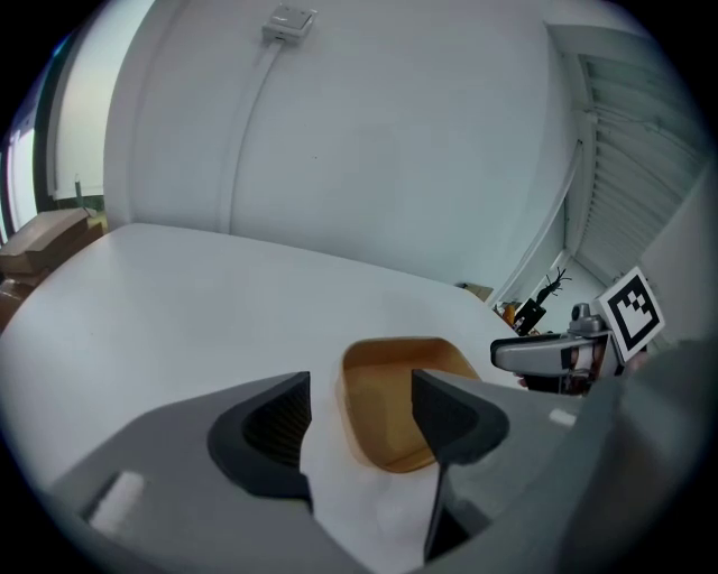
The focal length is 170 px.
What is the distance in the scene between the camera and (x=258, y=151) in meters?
0.263

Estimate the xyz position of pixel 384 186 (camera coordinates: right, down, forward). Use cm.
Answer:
(6.2, -27.9, 41.4)

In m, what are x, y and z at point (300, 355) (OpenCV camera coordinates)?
(-0.072, 0.078, 0.184)

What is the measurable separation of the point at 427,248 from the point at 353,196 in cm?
35.6

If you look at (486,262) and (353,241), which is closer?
(353,241)

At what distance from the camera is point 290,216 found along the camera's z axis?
0.376 m

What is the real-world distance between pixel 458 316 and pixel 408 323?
0.640 feet

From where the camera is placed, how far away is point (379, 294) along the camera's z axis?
0.359 metres

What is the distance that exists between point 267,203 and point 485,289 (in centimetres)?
137.6

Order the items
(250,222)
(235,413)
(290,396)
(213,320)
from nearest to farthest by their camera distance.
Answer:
(235,413) < (290,396) < (213,320) < (250,222)

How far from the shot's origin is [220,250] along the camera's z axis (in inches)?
10.48

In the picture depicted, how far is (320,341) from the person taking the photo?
0.693 ft

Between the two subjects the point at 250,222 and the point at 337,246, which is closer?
the point at 250,222

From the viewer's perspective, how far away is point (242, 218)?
1.087 feet

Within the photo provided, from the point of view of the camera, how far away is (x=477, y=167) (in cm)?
46.0

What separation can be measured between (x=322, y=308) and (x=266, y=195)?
29.7cm

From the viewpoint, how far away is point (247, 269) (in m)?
0.258
